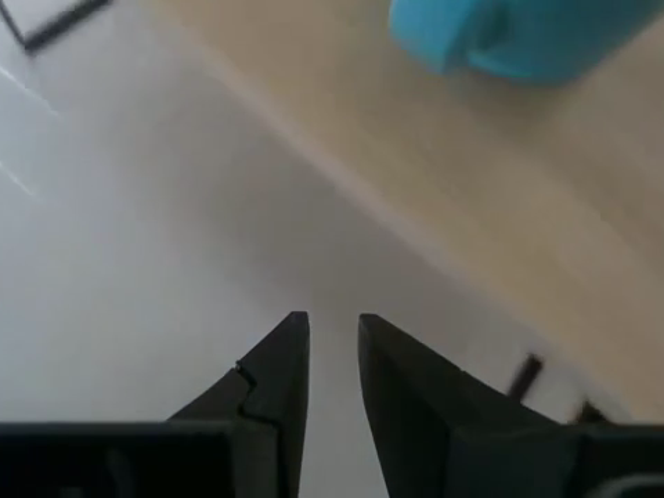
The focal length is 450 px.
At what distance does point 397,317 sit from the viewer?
0.337 meters

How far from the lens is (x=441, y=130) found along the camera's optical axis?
0.527 ft

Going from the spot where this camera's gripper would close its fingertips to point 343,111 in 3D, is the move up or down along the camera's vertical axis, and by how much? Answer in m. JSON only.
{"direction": "up", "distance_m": 0.067}

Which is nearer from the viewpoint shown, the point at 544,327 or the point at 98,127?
the point at 544,327

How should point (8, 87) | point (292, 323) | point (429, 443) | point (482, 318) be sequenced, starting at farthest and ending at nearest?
point (482, 318), point (8, 87), point (292, 323), point (429, 443)

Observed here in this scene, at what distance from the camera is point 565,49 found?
134 millimetres

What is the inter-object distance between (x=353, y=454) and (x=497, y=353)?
0.139m

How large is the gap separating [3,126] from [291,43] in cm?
24.0

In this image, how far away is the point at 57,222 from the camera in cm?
27.6

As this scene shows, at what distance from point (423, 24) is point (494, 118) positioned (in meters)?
0.064

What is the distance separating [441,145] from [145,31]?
0.283m

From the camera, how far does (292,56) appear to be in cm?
15.4

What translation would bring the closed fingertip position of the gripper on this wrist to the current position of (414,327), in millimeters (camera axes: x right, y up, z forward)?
(60, -38, 229)

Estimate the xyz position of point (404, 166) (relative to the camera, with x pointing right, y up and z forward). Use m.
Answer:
(0.024, 0.028, 0.154)

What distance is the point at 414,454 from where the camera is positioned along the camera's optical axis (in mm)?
70

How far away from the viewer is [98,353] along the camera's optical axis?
26.3cm

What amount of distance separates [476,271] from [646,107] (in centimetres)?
10.4

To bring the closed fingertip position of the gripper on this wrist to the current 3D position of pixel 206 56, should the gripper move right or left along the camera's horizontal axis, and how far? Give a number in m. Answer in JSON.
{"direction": "left", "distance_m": 0.043}

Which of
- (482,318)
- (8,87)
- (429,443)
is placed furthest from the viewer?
(482,318)

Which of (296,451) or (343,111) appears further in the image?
(343,111)

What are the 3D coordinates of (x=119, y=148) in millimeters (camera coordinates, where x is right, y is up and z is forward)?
(-149, 70, 302)

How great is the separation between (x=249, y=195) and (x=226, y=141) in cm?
4.5

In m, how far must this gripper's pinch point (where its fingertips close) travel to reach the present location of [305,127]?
0.072

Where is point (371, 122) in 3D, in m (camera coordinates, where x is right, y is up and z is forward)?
(0.013, 0.043, 0.155)

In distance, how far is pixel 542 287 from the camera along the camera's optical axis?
0.509 feet

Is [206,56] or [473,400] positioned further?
[206,56]

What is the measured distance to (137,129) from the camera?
0.310 m
